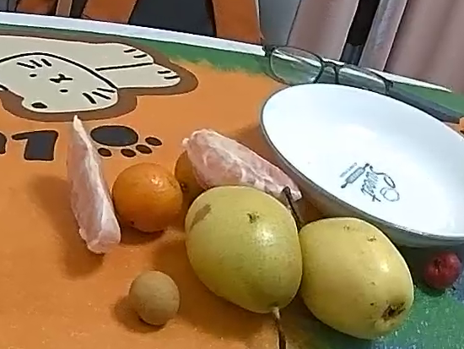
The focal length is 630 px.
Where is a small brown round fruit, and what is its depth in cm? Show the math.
Position in the image: (153, 296)
Edge pixels: (139, 275), (171, 319)
Apparent size = sqrt((171 - 139)^2 + (319 - 275)^2) = 54 px
Physical size: about 2.8 cm
Distance from the camera = focal length * physical size / apparent size = 630 * 2.8 / 54 = 32.7 cm
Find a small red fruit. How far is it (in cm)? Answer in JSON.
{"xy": [445, 264], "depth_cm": 39.6}
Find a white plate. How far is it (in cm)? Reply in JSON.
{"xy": [364, 155], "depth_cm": 51.8}
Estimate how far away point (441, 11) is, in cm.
176.1
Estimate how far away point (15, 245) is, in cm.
36.0
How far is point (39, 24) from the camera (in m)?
0.620
